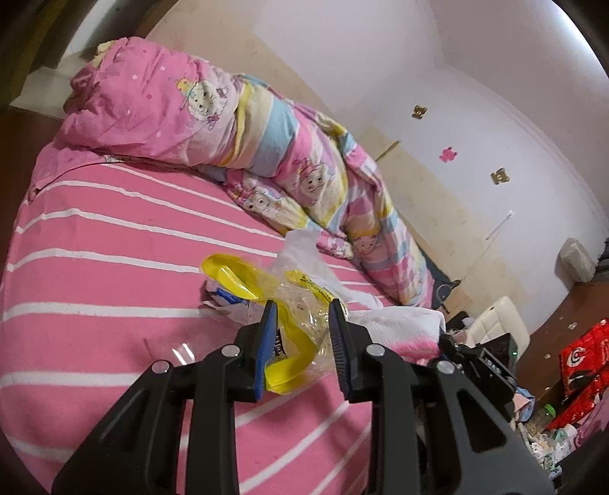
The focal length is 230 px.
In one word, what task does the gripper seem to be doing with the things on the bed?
Tidying

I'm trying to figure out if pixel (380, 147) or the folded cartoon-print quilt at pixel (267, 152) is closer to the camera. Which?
folded cartoon-print quilt at pixel (267, 152)

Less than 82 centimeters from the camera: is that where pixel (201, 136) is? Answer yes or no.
Yes.

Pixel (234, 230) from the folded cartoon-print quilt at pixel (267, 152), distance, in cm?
17.9

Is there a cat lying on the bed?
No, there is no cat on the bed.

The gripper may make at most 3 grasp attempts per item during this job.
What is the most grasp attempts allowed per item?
3 attempts

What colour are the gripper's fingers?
Black

